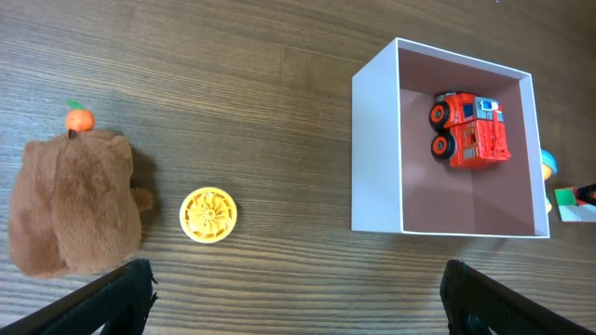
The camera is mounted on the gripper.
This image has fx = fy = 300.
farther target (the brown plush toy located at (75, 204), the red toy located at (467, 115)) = the red toy
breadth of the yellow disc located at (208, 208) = 2 in
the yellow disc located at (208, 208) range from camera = 11 in
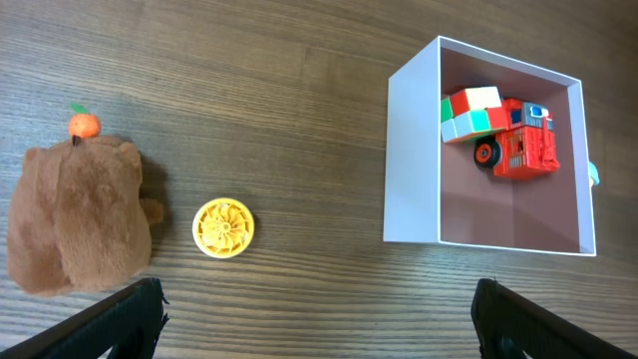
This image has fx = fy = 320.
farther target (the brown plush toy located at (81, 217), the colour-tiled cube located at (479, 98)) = the colour-tiled cube
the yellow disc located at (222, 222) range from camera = 11 in
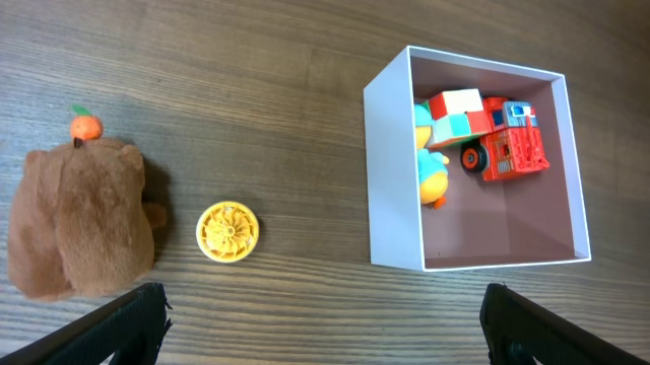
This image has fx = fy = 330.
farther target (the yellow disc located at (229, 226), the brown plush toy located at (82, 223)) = the yellow disc
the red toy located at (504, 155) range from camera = 13 in
